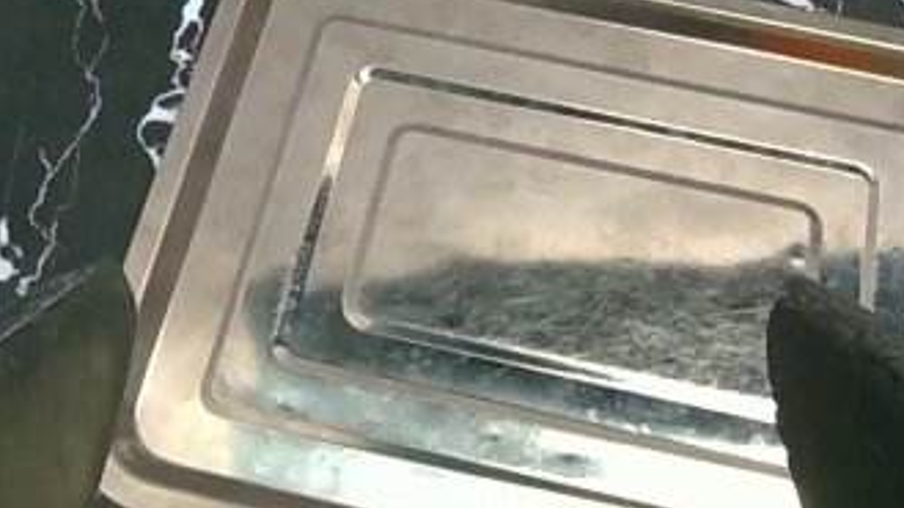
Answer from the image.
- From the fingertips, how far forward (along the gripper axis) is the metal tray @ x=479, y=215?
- Estimated 181 millimetres.
